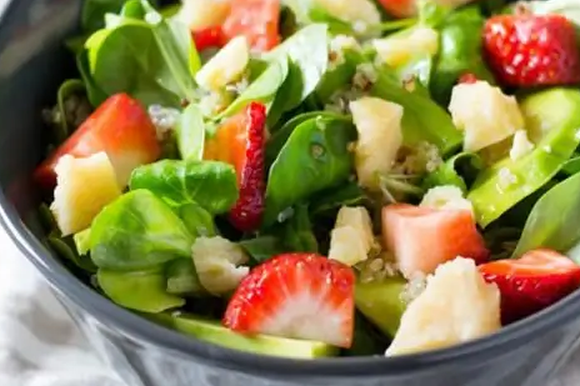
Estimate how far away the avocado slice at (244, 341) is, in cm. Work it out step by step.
Endpoints: (150, 316), (334, 355)
Actual size ~ 4.3 cm
Size in pixels = sqrt((334 - 150)**2 + (355 - 316)**2) = 188 px
Focal length ~ 1520 px
Distance from the camera = focal length * actual size / size in pixels = 1520 * 4.3 / 188 = 34.8 cm
